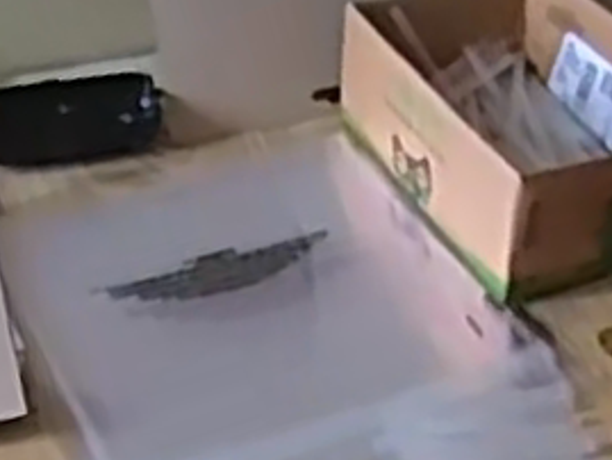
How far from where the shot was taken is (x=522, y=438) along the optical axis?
0.64 meters

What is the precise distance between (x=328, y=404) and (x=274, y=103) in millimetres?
230

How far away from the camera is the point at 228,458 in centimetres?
63.1

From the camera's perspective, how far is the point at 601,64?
2.649 ft

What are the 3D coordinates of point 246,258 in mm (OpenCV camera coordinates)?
(-29, 14, 739)

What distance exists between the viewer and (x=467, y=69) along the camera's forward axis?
0.83 metres

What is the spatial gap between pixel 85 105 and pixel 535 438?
12.97 inches

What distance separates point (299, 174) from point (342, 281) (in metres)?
0.10

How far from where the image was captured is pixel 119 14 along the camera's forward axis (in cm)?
86.9

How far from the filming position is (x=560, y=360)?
0.68m

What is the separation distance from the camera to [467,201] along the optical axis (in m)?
0.71

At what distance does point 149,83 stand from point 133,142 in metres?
0.04

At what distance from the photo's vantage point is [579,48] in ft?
2.69

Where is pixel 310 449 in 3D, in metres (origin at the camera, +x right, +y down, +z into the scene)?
(0.002, 0.092, 0.636)

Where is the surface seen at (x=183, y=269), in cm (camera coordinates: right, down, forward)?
(-6.0, 1.9, 73.0)

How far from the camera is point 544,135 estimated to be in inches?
31.26

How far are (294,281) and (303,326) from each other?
0.119 feet
